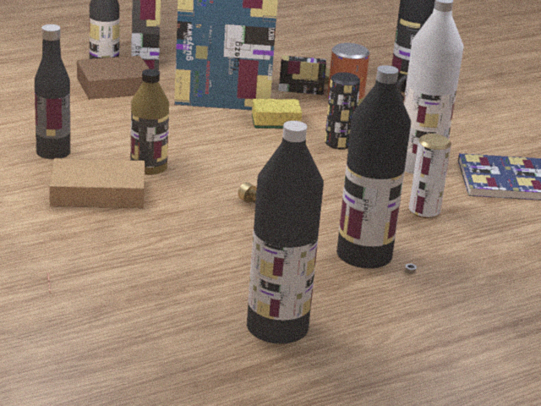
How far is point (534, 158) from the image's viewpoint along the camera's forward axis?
217.9cm

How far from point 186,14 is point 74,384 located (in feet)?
2.959

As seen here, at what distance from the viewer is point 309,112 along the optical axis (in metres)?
2.326

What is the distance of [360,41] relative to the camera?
2.675 meters

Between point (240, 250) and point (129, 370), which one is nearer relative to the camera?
point (129, 370)

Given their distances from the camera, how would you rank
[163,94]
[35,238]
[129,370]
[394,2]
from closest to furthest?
[129,370] → [35,238] → [163,94] → [394,2]

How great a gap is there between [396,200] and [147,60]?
825 mm

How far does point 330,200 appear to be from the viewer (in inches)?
79.51

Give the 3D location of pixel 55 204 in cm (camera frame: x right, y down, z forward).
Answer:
(-34.7, 0.2, 193.2)

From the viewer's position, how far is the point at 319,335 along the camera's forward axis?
1.672m

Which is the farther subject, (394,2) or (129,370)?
(394,2)

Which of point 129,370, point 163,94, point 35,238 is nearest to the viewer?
point 129,370

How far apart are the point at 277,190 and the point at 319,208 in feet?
0.236

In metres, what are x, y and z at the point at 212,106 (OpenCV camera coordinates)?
(-0.112, -0.185, 2.310)

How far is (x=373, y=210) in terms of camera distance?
5.858 ft

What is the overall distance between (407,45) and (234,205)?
62.1 centimetres

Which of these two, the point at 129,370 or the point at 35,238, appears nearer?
the point at 129,370

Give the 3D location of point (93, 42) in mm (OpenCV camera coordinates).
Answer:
(-352, -319, 2380)

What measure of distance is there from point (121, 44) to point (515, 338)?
1.214 metres

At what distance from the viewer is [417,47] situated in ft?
6.656

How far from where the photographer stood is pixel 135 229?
6.197 feet

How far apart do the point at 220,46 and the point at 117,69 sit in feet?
0.742

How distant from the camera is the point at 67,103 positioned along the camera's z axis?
204.4cm
